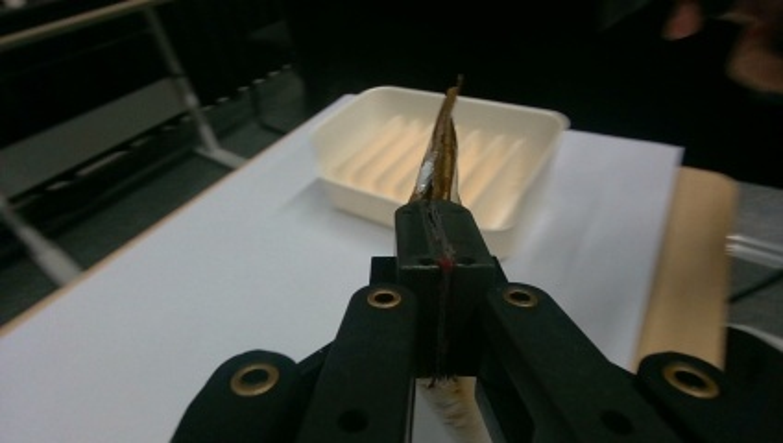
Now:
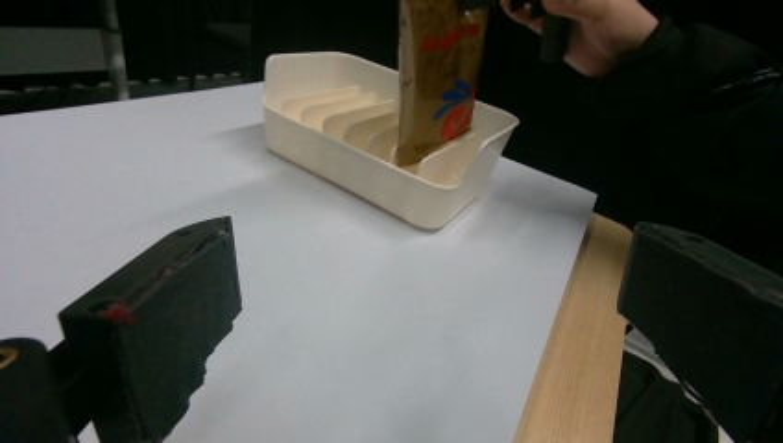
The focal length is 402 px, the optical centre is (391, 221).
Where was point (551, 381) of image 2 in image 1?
hidden
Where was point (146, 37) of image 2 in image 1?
[204, 63]
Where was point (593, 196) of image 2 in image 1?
[678, 151]
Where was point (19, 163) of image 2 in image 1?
[161, 289]
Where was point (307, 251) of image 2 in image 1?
hidden
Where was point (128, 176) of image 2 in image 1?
[236, 277]
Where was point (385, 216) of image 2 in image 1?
hidden
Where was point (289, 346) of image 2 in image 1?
hidden
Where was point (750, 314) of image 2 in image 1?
on the gripper
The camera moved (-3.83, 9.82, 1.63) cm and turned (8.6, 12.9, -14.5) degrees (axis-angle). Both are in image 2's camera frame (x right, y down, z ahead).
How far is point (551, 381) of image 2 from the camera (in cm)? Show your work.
Same point in image 1: hidden, so can't triangulate
Depth by eye ~ 27.0 cm
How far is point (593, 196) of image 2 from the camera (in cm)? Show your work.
Same point in image 1: (678, 151)
Lens distortion: small
With the camera's turn undone = (678, 151) rotated by (-8.6, -12.9, 14.5) degrees = (559, 271)
Shift in y = 271 - 196 = 75 px
Pixels from centre = 271 - 221 = 50 px
Depth = (focal length * move down - pixels from centre * move ahead) / shift = (402 * 9.82 - 50 * 1.63) / 75 = (3947.64 - 81.5) / 75 = 3866.14 / 75 = 51.5 cm
